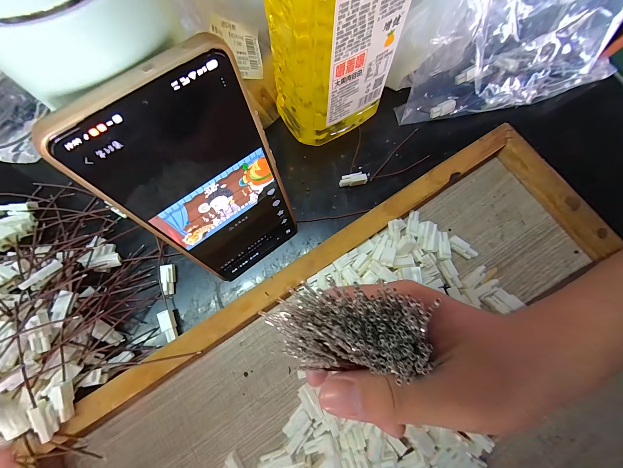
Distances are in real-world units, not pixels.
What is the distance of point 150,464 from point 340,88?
31.4 centimetres

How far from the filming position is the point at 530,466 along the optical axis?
0.206 metres

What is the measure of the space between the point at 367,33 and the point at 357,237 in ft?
0.469

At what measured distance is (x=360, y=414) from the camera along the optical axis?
118mm

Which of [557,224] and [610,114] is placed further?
[610,114]

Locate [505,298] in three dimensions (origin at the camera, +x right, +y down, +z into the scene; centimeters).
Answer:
(16.4, 5.5, 23.1)

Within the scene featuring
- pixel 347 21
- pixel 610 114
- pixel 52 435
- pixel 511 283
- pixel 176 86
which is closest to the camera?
pixel 176 86

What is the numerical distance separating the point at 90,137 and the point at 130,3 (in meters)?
0.047

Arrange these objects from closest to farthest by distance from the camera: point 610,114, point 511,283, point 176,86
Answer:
point 176,86 → point 511,283 → point 610,114

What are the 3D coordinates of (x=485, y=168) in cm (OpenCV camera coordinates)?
(17.6, -6.6, 27.7)

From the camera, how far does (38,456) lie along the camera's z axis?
0.612 feet

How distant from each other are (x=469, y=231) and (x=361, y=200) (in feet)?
0.344

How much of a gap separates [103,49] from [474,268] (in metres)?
0.280

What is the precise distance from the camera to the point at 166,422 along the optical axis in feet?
0.691

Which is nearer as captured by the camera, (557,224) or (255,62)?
(255,62)

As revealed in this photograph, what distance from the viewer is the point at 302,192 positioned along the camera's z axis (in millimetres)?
265

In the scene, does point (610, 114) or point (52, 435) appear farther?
point (610, 114)

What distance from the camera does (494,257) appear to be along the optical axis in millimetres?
249

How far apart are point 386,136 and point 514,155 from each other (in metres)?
0.124

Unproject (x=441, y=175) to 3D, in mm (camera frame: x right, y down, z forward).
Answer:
(119, -54, 249)

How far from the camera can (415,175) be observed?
0.273 metres

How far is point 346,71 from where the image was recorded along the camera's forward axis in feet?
0.639

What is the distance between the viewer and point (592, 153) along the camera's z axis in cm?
40.4
